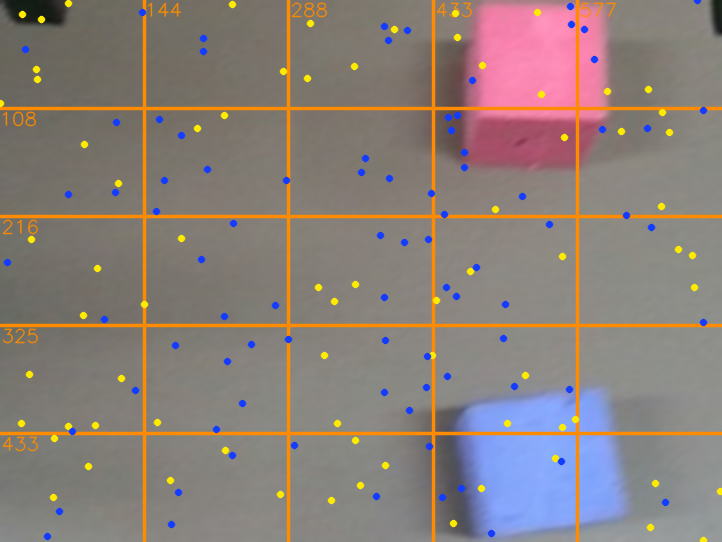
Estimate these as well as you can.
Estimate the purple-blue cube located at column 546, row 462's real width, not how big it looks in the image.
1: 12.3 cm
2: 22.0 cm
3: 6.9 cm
3: 6.9 cm
